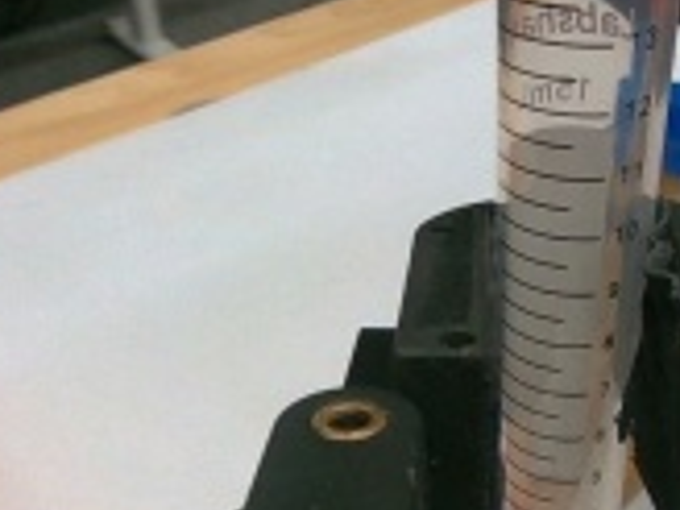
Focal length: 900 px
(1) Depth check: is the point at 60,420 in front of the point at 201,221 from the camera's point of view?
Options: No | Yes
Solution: Yes
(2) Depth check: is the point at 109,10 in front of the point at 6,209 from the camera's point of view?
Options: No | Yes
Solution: No
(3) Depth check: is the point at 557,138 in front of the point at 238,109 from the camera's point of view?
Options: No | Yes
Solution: Yes
